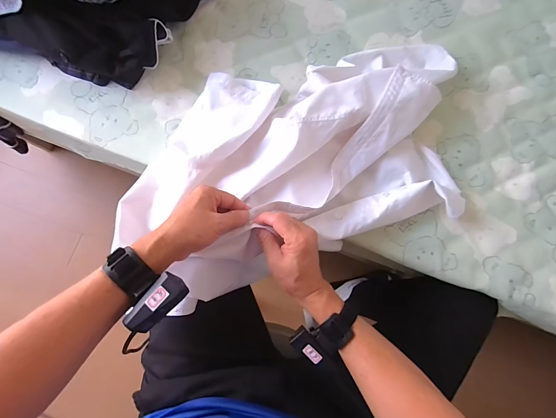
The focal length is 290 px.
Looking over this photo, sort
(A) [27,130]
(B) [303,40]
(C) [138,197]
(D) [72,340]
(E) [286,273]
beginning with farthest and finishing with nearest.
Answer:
(A) [27,130], (B) [303,40], (C) [138,197], (E) [286,273], (D) [72,340]

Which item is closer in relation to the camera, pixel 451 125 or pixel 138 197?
pixel 138 197

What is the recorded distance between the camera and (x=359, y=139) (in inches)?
19.53

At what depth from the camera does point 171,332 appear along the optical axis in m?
0.47

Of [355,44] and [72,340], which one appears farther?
[355,44]

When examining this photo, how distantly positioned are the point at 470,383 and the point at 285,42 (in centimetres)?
156.7

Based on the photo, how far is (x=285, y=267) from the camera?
0.40 meters

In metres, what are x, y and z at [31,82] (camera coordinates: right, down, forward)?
(-0.480, -0.246, 0.542)

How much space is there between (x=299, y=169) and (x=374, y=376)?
0.31 meters

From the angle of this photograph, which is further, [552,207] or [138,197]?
[552,207]

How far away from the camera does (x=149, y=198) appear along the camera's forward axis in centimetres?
48.1

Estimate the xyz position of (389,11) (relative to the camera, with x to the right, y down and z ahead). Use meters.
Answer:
(0.229, -0.405, 0.603)

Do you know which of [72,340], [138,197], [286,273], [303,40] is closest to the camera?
[72,340]

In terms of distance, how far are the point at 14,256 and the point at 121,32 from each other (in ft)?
4.09

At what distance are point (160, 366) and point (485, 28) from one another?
877 millimetres

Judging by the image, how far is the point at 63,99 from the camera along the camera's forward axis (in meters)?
0.54

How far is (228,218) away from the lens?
0.40 metres

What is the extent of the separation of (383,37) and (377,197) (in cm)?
33.8

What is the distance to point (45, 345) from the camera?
270 millimetres

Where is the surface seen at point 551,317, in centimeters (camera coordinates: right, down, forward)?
(47.8, 18.9, 54.2)

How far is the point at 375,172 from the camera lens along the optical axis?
525 mm

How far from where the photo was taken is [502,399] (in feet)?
4.04

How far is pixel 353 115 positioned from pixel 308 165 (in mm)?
107
